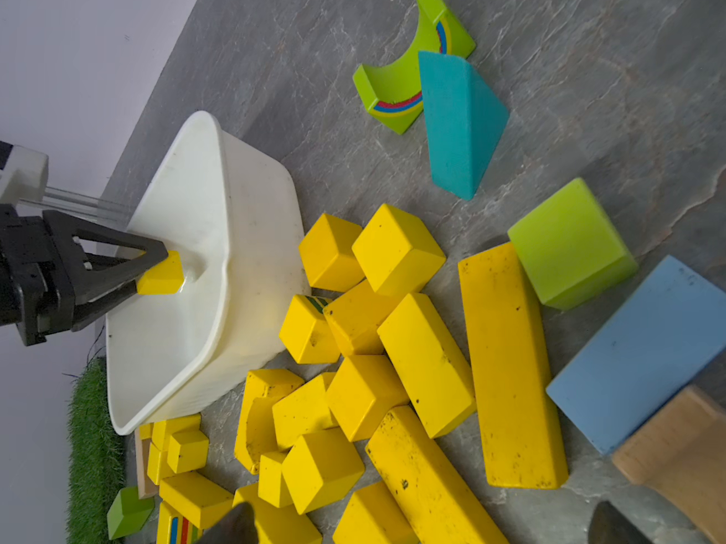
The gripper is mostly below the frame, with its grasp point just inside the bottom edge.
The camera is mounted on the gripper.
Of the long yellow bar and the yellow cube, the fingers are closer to the long yellow bar.
